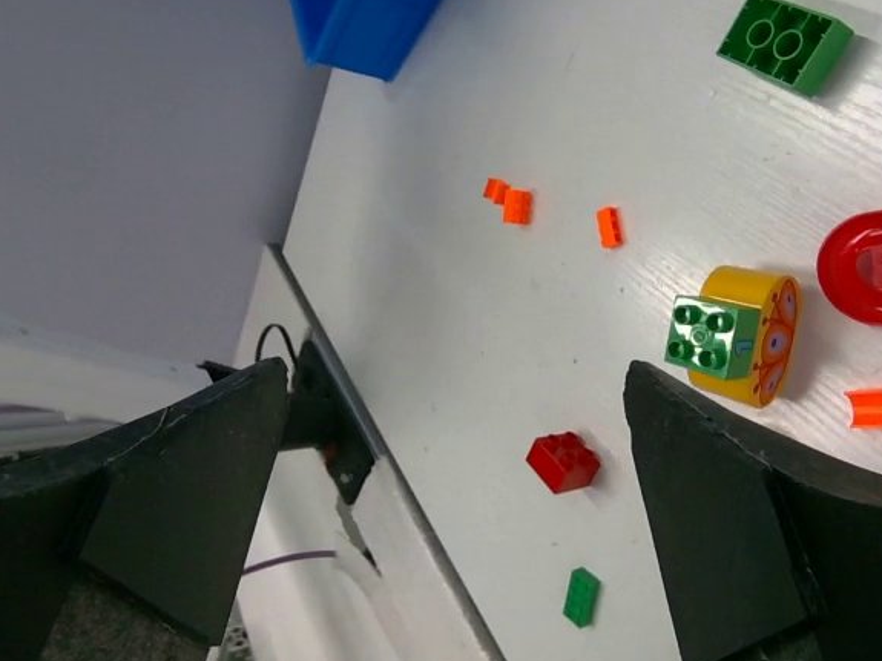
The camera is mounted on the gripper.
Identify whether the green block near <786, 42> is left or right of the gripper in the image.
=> Right, I think.
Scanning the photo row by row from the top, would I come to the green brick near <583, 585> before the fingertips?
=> No.
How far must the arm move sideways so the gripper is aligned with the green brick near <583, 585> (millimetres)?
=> It comes to 73 mm to the right.
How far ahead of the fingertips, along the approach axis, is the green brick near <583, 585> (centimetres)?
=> Something like 2.2 cm.
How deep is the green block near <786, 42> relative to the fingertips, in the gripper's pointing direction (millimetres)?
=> The green block near <786, 42>: 188 mm.
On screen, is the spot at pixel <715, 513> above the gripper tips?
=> No.
